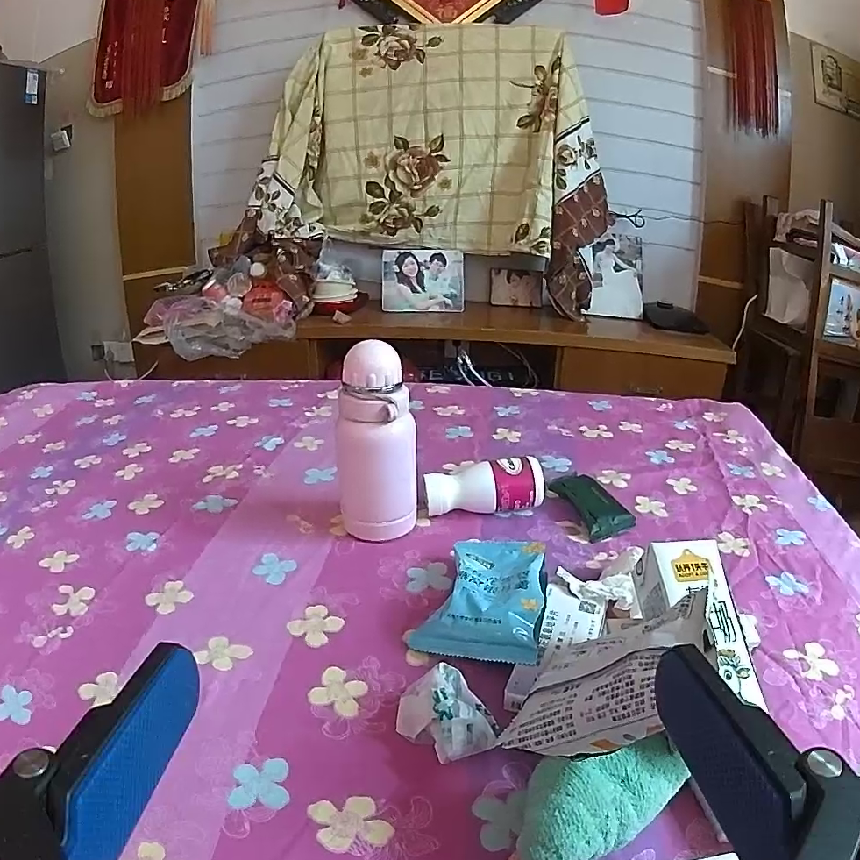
Hey, can you tell me if the pink bottle at (x=373, y=416) is narrower than 4 centimeters? Yes or no? -> No.
Which direction, right or left, would a robot push the green cloth at (x=587, y=807) to get it to the pink bottle at (x=373, y=416)? -> left
For the blue snack bag at (x=490, y=618) to reach the location of the pink bottle at (x=373, y=416), what distances along the camera's left/right, up/down and forward/back are needed? Use cm. Positive means left and up and forward. -> [8.2, 14.0, 8.2]
With the green cloth at (x=587, y=807) as the reference, is the pink bottle at (x=373, y=416) down or up on screen? -> up
